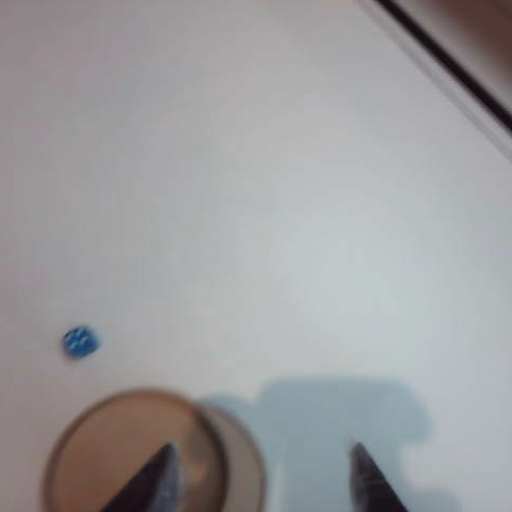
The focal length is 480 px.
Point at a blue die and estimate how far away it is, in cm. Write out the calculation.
Location: (80, 341)
Endpoints: (74, 329), (87, 354)
Size in pixels = √((87 − 74)² + (354 − 329)²) = 28 px
Actual size ≈ 1.4 cm
Distance from the camera = focal length × actual size / size in pixels = 480 × 1.4 / 28 = 24.0 cm
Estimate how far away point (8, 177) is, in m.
0.28
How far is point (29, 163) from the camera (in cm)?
29.1
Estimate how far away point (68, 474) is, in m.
0.14
